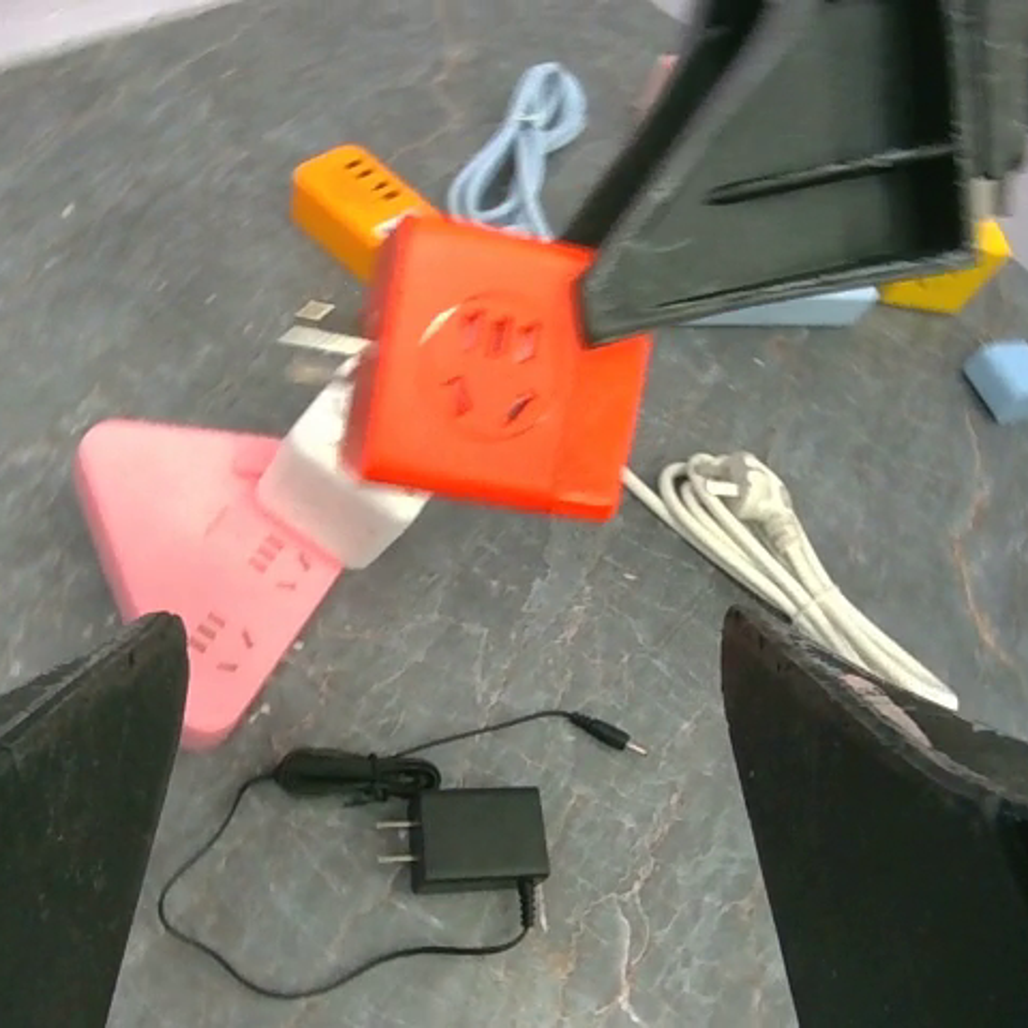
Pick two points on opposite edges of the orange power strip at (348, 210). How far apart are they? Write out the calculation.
Real span ≈ 5.7 cm
Edge pixels: (320, 242), (385, 168)
Span in pixels = sqrt((385 - 320)^2 + (242 - 168)^2) = 98 px
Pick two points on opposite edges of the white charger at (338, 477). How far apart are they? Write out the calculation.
Real span ≈ 5.6 cm
Edge pixels: (291, 430), (397, 536)
Span in pixels = sqrt((397 - 291)^2 + (536 - 430)^2) = 150 px
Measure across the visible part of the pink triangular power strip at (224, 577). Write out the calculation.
Real span ≈ 11.6 cm
Edge pixels: (150, 423), (271, 674)
Span in pixels = sqrt((271 - 150)^2 + (674 - 423)^2) = 279 px
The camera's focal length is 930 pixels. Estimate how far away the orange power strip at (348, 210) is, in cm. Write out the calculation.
Depth = focal length * real span / span in pixels = 930 * 5.7 / 98 = 54.1 cm
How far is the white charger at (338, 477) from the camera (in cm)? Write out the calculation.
Depth = focal length * real span / span in pixels = 930 * 5.6 / 150 = 34.7 cm
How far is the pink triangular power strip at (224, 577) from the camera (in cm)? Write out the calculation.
Depth = focal length * real span / span in pixels = 930 * 11.6 / 279 = 38.7 cm
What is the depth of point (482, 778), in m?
0.38
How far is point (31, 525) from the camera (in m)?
0.40
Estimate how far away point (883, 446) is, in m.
0.55
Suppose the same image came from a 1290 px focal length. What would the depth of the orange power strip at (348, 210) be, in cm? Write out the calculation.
Depth = focal length * real span / span in pixels = 1290 * 5.7 / 98 = 75.0 cm
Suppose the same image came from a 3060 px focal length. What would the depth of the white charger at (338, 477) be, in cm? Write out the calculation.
Depth = focal length * real span / span in pixels = 3060 * 5.6 / 150 = 114.2 cm
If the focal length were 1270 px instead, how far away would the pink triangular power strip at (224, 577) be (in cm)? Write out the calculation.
Depth = focal length * real span / span in pixels = 1270 * 11.6 / 279 = 52.8 cm
